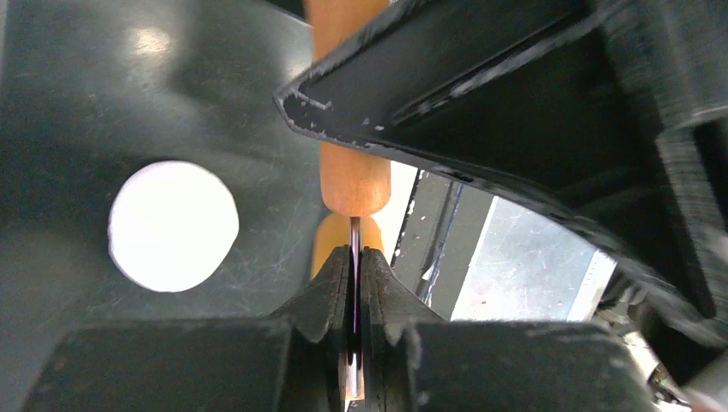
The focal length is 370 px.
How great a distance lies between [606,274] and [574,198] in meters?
0.76

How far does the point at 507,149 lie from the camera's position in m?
0.09

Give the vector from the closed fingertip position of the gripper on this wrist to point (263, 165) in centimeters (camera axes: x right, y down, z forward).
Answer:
(-7.2, -5.1, 11.6)

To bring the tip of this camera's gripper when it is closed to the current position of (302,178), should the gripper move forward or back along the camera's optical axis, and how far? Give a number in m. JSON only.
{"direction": "forward", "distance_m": 0.136}

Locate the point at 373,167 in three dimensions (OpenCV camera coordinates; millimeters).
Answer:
(3, -16, 136)

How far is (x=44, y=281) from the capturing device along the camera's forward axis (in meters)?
0.22

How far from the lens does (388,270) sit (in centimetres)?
11.2

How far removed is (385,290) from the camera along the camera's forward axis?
0.312ft

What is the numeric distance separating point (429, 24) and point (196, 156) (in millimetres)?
197

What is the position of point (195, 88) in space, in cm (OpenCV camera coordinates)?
(-10.4, -7.4, 22.4)

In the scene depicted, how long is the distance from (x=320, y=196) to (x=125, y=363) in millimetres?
270

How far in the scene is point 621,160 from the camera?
85mm

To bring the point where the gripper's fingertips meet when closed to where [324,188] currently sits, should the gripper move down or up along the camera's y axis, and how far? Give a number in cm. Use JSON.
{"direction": "up", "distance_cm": 2.7}

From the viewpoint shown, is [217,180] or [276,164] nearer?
[217,180]

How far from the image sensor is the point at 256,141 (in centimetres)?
25.6

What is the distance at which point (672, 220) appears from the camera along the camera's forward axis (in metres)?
0.08

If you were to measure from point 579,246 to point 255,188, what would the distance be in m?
0.55

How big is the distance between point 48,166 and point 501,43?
9.25 inches

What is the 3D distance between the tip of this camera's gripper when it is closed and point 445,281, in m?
0.30

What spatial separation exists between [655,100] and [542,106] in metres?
0.02

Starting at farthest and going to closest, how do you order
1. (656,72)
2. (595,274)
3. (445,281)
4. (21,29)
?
(595,274)
(445,281)
(21,29)
(656,72)

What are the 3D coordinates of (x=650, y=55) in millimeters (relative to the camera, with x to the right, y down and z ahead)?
(53, -29, 68)

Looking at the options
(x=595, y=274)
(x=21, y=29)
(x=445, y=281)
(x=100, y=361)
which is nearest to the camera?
(x=100, y=361)

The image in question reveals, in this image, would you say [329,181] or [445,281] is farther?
[445,281]

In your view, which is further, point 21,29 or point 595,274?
point 595,274

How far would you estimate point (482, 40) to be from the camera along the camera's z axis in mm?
84

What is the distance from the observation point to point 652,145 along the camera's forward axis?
0.252 ft
